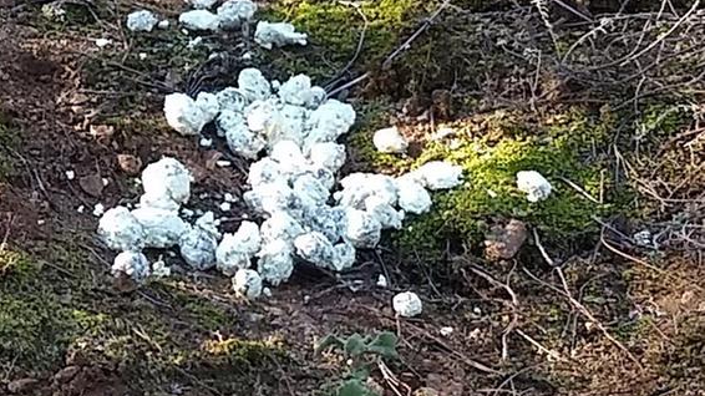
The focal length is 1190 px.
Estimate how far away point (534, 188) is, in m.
2.793
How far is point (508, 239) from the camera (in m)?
2.709
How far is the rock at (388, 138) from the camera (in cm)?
295.9
